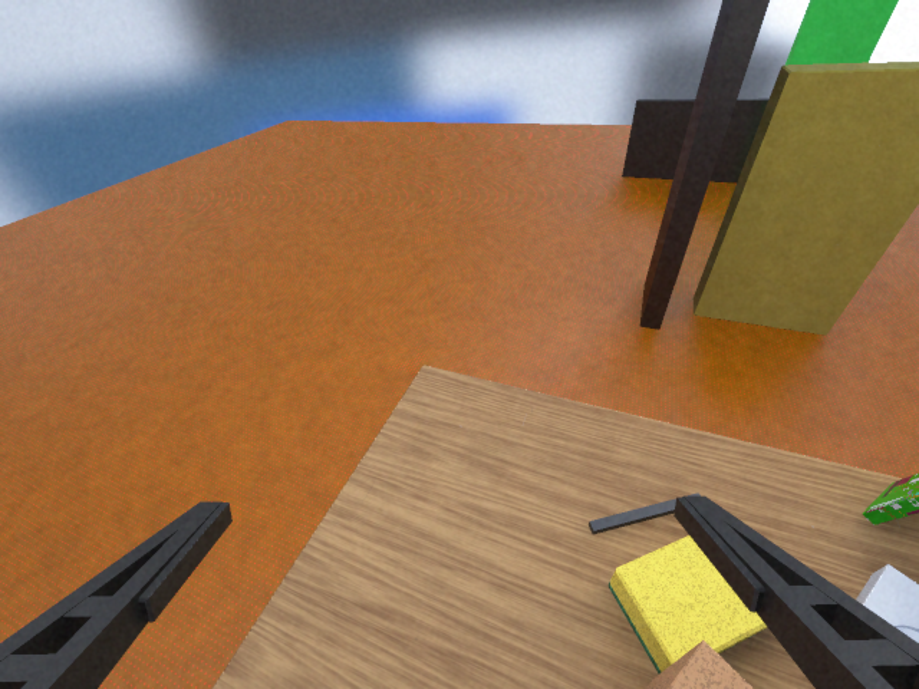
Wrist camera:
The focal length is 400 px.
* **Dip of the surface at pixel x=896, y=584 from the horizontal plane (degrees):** 0 degrees
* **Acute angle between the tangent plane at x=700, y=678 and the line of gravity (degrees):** 90 degrees
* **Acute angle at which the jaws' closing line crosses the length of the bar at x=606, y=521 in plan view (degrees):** 11 degrees
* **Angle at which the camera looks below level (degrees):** 41 degrees
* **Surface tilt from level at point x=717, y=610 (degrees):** 0 degrees
